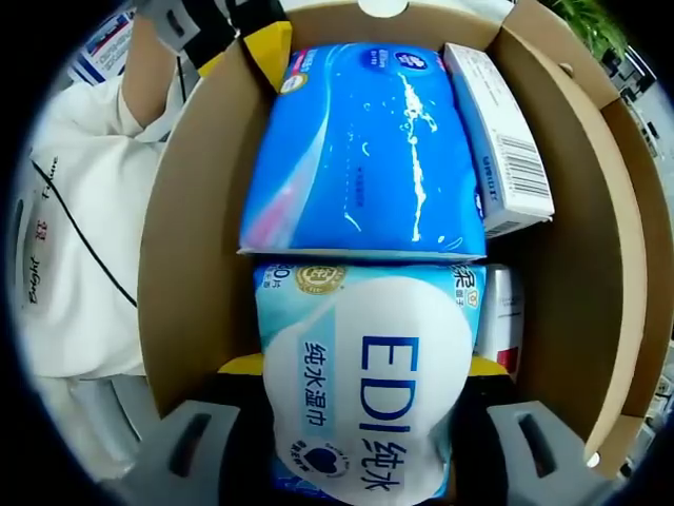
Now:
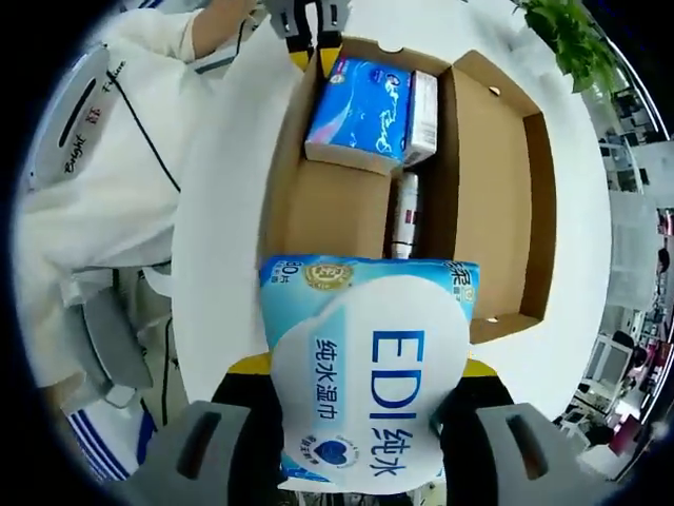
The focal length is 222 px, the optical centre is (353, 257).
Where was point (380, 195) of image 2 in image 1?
hidden
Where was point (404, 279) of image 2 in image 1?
moved
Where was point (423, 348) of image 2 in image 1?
moved
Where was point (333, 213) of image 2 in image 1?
hidden
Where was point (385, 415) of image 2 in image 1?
moved
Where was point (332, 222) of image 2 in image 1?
hidden
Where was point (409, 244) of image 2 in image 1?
hidden
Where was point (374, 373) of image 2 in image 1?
moved
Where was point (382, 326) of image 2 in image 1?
moved
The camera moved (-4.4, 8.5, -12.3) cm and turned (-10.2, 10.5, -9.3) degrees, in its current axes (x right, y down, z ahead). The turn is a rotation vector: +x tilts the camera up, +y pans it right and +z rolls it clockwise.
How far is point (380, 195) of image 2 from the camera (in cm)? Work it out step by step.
Same point in image 1: hidden, so can't triangulate
Depth ≈ 25.4 cm
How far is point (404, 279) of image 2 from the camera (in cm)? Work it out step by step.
Same point in image 1: it moved, so can't triangulate
Depth ≈ 7.1 cm
